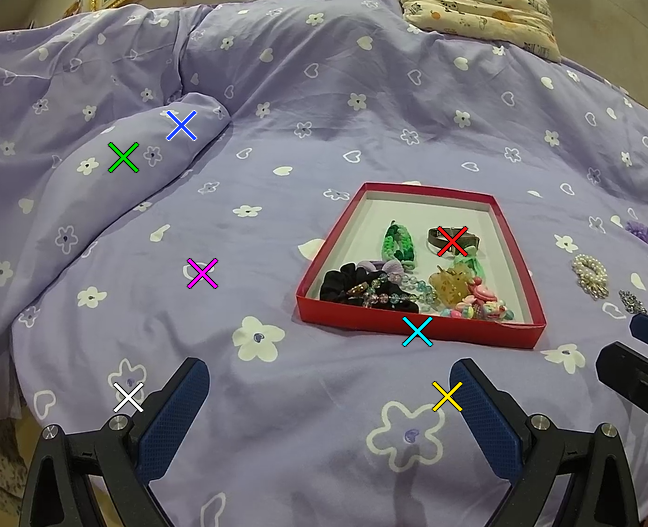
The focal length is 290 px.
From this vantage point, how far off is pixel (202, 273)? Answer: Roughly 303 millimetres.
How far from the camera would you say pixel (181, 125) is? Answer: Roughly 541 millimetres.
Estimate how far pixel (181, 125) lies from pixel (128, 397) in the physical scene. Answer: Roughly 575 millimetres.
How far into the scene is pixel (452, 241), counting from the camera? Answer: Roughly 302 millimetres.
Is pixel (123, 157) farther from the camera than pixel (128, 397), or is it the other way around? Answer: Pixel (123, 157).
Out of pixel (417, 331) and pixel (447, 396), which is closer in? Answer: Pixel (447, 396).
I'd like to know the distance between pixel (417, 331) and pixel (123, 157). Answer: Roughly 559 millimetres.
